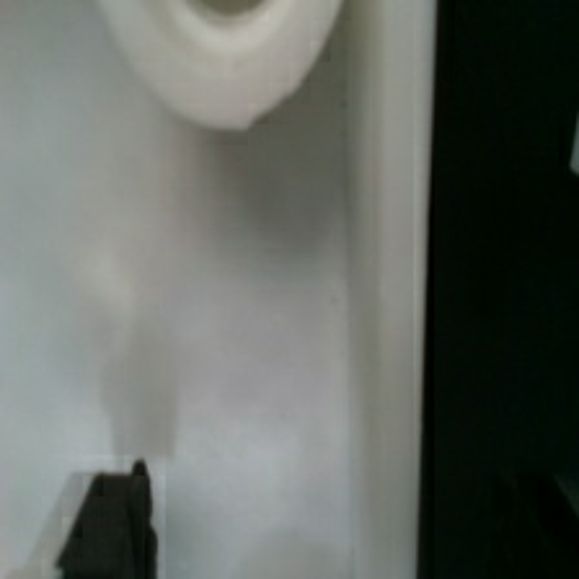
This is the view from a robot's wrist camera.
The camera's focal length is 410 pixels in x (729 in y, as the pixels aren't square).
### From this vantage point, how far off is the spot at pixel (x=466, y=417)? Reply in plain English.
The camera's distance to the spot at pixel (x=466, y=417) comes out to 4.0 inches.

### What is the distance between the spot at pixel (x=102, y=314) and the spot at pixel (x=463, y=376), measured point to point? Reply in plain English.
The estimated distance from the spot at pixel (x=463, y=376) to the spot at pixel (x=102, y=314) is 3.2 inches.

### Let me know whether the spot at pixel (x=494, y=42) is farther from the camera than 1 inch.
Yep

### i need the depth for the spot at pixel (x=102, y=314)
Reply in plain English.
The spot at pixel (x=102, y=314) appears at a camera distance of 3.3 inches.

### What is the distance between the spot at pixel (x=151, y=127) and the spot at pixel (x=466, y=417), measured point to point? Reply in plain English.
Going straight from the spot at pixel (x=151, y=127) to the spot at pixel (x=466, y=417) covers 3.2 inches.

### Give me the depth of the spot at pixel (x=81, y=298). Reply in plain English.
The z-distance from the camera to the spot at pixel (x=81, y=298) is 3.2 inches.

